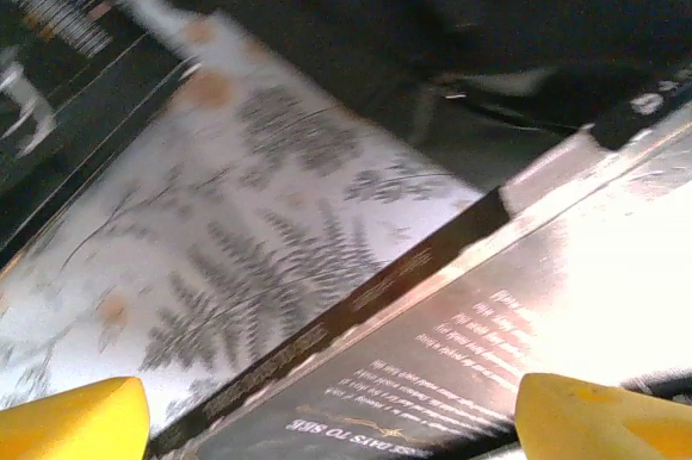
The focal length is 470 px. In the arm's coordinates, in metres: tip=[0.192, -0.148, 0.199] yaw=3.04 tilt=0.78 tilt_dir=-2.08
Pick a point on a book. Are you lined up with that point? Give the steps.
Book: at (53, 79)
Where the gripper would land if lowered vertically: (214, 364)
Gap right in the picture ≈ -0.096 m
Gap up in the picture ≈ 0.151 m
Picture right, in the arm's axes = (cos(yaw), sin(yaw)) = (cos(3.04), sin(3.04)) = (-0.995, 0.101)
Picture up, in the arm's axes = (-sin(yaw), cos(yaw)) = (-0.101, -0.995)
Move = gap right × picture right + gap up × picture up = -0.096 × (-0.995, 0.101) + 0.151 × (-0.101, -0.995) = (0.080, -0.160) m
Goal = tip + move = (0.192, -0.148) + (0.080, -0.160) = (0.272, -0.308) m
Length of the move = √(0.080² + (-0.160)²) = 0.179 m
Lined up (within 0.02 m)? 0.179 ≥ 0.02, so no
